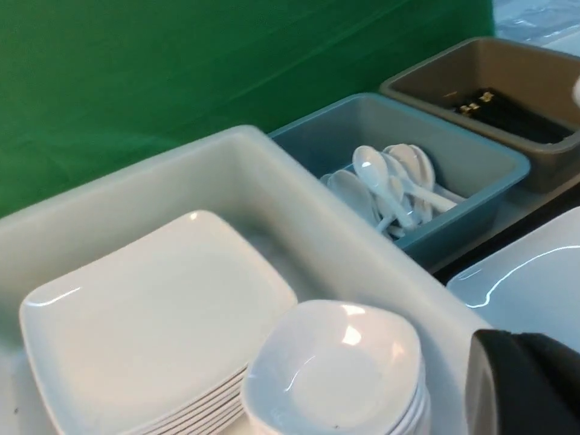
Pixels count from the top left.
Q1. Between the point at column 131, row 393 and the point at column 503, row 155, which is at greater depth?
A1. the point at column 503, row 155

Q2. Where in the image can you see a brown bin?
A2. column 524, row 67

Q3. Depth order question: does the point at column 209, row 319 come after the point at column 225, row 214 going away from the camera?
A3. no

